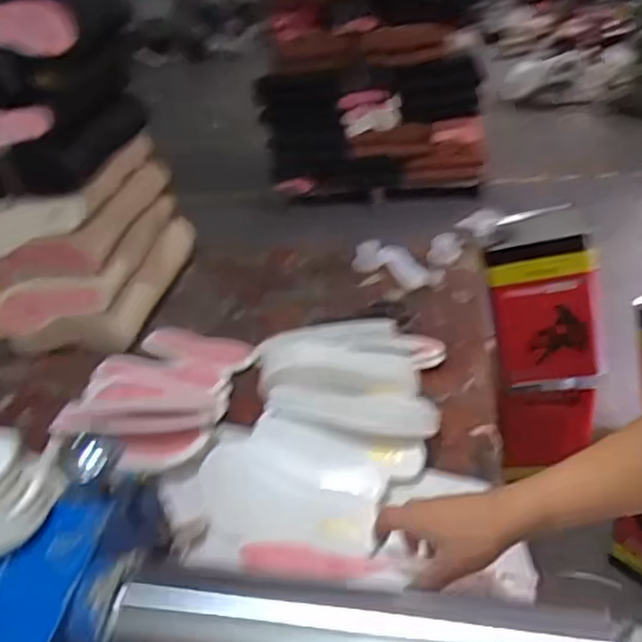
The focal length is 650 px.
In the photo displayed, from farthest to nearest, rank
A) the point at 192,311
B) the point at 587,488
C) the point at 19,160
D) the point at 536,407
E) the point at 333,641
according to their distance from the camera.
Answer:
the point at 536,407
the point at 192,311
the point at 19,160
the point at 587,488
the point at 333,641

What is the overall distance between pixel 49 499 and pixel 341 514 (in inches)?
17.41

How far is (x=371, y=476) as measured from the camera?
0.795 m

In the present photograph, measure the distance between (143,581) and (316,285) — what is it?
0.899m

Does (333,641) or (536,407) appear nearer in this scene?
(333,641)

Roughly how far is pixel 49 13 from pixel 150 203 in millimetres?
418

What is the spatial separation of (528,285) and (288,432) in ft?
2.705

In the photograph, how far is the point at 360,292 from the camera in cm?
120.5

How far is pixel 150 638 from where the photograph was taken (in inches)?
13.46

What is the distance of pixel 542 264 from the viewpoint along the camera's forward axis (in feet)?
4.660

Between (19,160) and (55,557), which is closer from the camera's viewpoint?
(55,557)

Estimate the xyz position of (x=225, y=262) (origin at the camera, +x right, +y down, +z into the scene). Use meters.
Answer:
(-0.188, -0.115, 1.264)

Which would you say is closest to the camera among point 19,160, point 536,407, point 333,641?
point 333,641

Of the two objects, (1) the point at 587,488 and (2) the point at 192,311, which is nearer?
(1) the point at 587,488

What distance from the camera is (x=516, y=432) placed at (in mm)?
1620

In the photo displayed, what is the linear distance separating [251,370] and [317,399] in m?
0.172

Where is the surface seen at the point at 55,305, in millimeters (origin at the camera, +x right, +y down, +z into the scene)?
(-448, -26, 1079)

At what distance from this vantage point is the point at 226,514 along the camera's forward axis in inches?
30.12

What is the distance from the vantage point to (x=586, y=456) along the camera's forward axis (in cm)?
49.1

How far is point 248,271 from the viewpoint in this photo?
125.2 centimetres

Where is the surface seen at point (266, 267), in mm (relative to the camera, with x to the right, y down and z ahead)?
(-109, -105, 1278)

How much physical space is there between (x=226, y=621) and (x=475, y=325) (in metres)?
0.844

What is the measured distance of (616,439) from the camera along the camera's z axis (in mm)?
483
